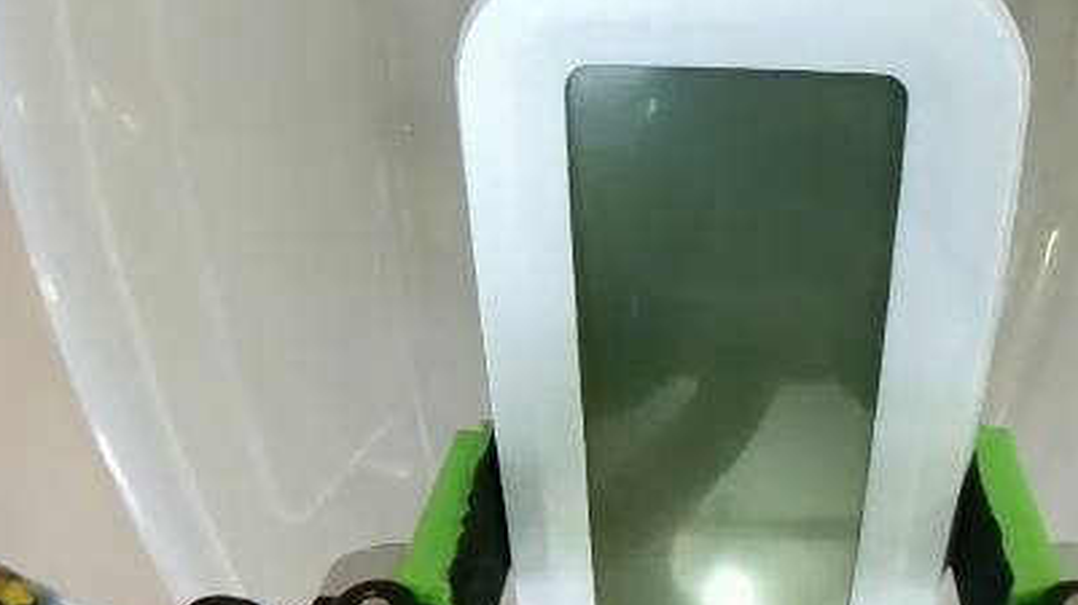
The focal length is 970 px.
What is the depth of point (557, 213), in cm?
11.0
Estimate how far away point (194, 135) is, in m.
0.261
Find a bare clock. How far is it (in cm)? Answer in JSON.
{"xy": [745, 372], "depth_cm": 11.7}
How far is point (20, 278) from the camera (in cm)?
31.1
